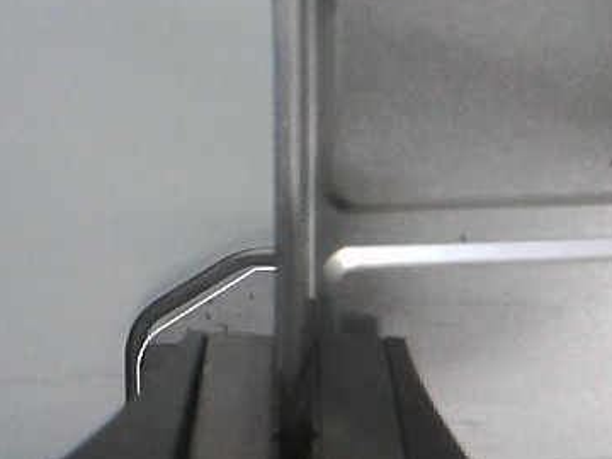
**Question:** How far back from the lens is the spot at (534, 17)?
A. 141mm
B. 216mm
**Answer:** A. 141mm

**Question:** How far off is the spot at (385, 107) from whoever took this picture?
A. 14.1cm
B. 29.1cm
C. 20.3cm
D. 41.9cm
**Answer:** A. 14.1cm

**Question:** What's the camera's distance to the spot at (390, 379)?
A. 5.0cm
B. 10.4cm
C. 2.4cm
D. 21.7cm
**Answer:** B. 10.4cm

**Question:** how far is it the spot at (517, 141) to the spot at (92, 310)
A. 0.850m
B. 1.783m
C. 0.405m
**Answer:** A. 0.850m

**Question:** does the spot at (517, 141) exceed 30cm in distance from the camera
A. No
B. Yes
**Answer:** A. No

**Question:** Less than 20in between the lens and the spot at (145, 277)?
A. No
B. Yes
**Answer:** A. No

